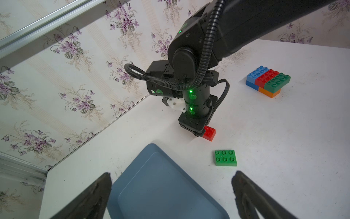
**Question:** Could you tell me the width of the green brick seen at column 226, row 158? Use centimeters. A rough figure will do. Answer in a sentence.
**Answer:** In reality, the green brick seen at column 226, row 158 is 5 centimeters wide.

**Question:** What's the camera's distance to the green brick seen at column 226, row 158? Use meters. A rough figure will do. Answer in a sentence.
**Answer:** The distance between the lens and the green brick seen at column 226, row 158 is 0.31 meters.

